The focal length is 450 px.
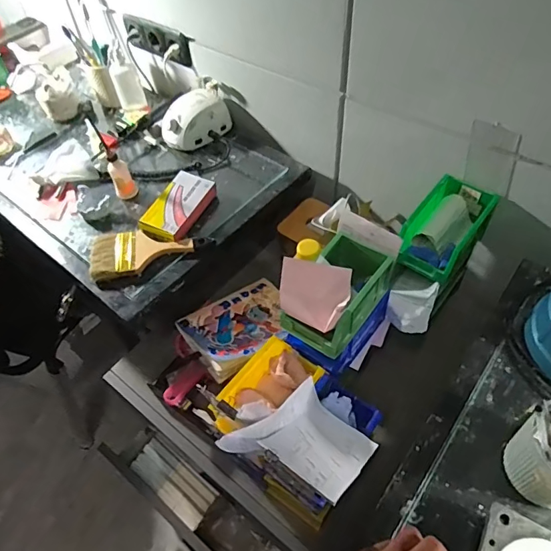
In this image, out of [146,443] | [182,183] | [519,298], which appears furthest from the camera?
[146,443]

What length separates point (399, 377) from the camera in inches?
32.92

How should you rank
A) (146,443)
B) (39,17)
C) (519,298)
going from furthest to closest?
(39,17)
(146,443)
(519,298)

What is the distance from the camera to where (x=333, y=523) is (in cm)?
72.9

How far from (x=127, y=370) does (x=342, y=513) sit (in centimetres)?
47.8

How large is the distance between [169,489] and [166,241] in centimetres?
52.5

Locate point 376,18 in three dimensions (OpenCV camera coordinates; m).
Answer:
(0.185, -0.472, 0.832)

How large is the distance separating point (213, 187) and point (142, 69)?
433 millimetres

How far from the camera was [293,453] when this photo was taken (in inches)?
21.91

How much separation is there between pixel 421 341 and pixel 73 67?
43.00 inches

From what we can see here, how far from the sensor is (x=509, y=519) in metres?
0.496

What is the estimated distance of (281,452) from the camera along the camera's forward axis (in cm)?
54.9

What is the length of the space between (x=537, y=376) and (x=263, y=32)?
3.690 ft

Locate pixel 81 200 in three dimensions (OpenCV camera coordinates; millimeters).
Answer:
(-388, -150, 909)

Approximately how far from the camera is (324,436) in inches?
24.02

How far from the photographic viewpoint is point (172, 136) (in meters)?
0.974

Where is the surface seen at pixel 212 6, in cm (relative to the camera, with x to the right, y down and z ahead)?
(-16.8, -72.1, 121.5)

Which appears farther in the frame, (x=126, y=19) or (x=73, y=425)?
(x=73, y=425)

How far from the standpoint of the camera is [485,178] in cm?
75.6

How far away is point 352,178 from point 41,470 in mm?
1195

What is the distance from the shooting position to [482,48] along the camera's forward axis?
81.6 cm

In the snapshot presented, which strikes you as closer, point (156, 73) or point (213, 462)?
point (213, 462)
